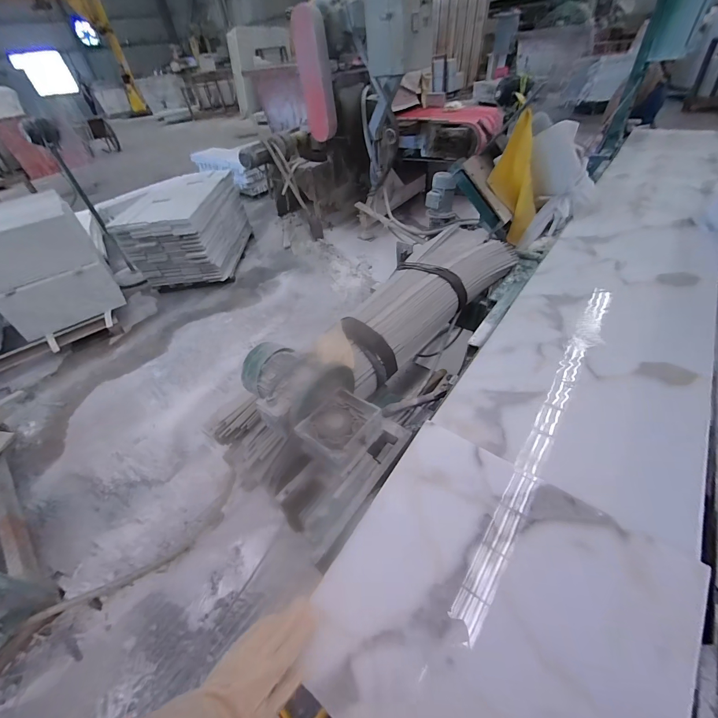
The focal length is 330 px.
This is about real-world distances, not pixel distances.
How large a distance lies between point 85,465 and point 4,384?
3.116ft

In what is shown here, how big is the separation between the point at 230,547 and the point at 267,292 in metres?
1.760

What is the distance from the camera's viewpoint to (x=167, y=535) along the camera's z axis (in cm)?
132.0

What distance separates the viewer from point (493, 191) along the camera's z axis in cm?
134.2

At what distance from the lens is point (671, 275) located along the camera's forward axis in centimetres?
104.2

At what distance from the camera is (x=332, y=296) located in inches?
93.81

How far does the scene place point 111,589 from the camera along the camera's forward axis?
1195mm

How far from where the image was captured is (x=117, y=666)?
1.068 meters

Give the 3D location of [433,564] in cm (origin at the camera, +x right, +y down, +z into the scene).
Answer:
(12.2, 33.4, 52.8)

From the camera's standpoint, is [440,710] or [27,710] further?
[27,710]

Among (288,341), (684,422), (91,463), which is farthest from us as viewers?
(288,341)

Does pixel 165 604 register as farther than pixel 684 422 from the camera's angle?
Yes

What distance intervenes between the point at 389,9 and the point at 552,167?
4.739 ft

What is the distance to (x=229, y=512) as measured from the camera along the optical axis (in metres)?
1.382

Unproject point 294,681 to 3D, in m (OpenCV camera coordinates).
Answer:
(-0.089, 0.444, 0.448)

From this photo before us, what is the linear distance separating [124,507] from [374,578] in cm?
143.3

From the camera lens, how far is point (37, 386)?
78.71 inches

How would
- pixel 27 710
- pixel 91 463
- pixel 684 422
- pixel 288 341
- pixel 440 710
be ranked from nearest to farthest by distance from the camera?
pixel 440 710 < pixel 684 422 < pixel 27 710 < pixel 91 463 < pixel 288 341

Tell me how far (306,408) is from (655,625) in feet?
2.031

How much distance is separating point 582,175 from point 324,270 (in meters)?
1.748

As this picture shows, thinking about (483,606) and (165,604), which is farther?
(165,604)

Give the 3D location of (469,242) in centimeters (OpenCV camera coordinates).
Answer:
(42.4, -44.8, 125.1)

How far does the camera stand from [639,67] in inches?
66.31
